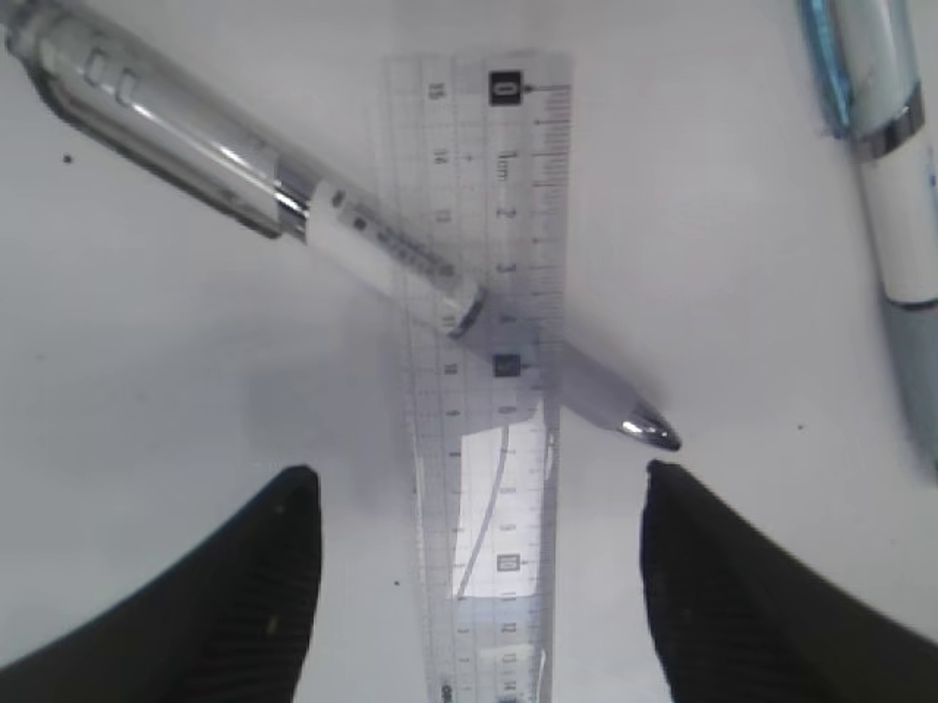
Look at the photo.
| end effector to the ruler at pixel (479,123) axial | 3.1 cm |
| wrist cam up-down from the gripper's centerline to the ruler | 6.1 cm up |
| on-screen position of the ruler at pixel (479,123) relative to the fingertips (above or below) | above |
